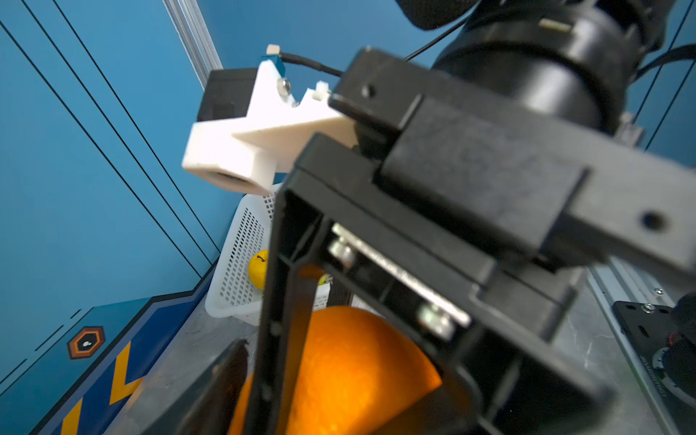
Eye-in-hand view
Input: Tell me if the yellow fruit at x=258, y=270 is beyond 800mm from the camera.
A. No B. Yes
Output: A
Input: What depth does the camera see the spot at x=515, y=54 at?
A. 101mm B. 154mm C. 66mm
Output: C
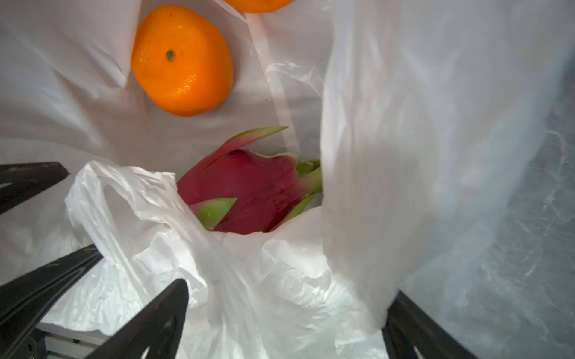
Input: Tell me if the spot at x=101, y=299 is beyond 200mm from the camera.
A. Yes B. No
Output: B
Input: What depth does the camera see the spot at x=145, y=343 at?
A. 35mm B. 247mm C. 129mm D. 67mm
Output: D
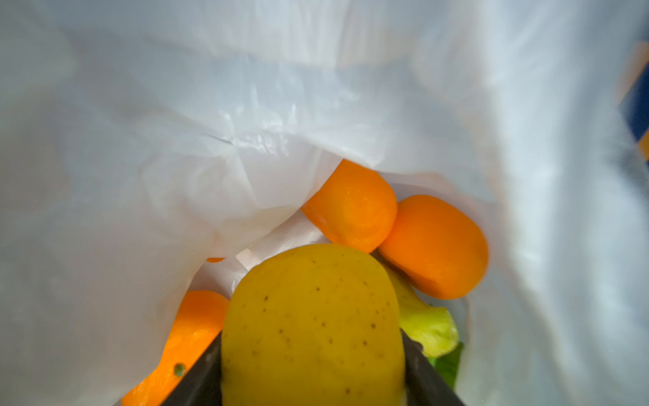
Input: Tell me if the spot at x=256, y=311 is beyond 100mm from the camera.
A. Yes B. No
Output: B
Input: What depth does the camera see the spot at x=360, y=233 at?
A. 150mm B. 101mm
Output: A
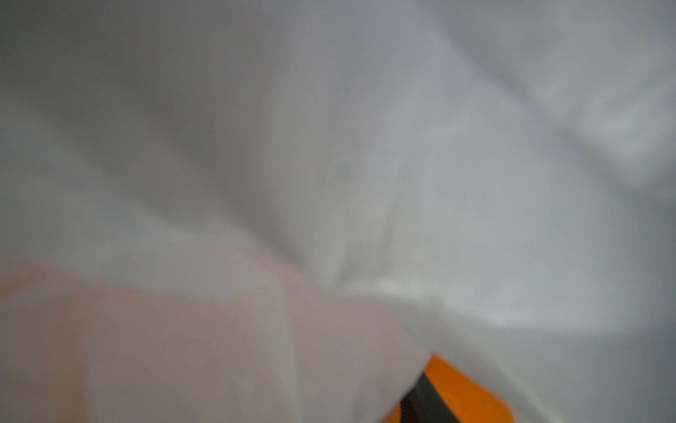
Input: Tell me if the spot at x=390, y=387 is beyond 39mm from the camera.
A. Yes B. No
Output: A
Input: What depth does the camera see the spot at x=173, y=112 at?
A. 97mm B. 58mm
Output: A
